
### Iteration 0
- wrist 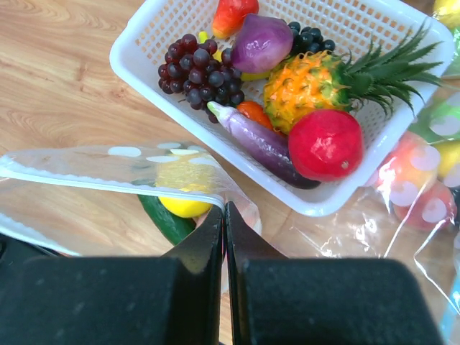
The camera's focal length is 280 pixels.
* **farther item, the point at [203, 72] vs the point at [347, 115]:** The point at [203, 72]

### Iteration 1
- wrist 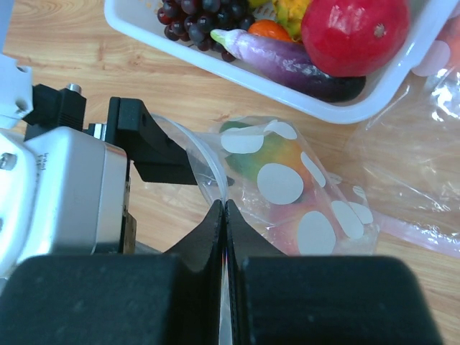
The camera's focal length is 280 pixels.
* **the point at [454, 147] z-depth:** 26.8 cm
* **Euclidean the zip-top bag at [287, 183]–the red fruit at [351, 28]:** 11.6 cm
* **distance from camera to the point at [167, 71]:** 42.6 cm
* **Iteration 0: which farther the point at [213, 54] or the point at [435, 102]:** The point at [213, 54]
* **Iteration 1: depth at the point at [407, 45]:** 19.9 cm
